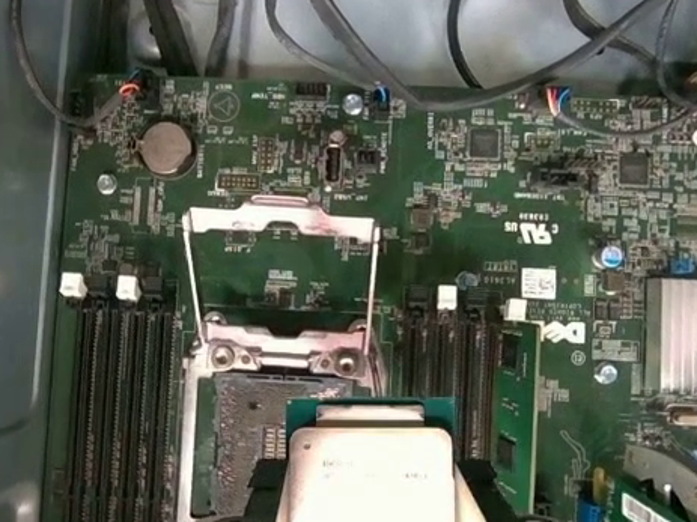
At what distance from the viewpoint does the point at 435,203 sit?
0.754ft

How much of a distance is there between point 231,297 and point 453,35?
0.14 metres

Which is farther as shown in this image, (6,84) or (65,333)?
(65,333)

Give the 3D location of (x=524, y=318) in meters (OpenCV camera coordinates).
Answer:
(0.061, 0.020, 0.209)

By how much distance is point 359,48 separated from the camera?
189 millimetres

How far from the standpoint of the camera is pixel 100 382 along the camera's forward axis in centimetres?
22.6

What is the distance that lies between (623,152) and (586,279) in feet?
0.17

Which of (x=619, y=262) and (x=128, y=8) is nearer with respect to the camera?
(x=619, y=262)

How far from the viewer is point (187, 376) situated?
225 millimetres

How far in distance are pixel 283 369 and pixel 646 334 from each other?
13.6 centimetres

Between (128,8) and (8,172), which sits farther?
(128,8)

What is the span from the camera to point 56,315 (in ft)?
0.74

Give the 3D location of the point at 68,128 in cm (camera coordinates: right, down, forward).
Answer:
(-11.0, -5.2, 23.0)

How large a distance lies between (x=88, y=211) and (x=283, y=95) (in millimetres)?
89

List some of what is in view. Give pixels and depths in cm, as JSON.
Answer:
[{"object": "cpu cover", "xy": [282, 217], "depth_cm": 22.5}]

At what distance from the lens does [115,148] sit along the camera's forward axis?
0.23 metres

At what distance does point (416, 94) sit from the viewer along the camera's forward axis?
8.48 inches

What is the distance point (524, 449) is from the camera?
0.647ft
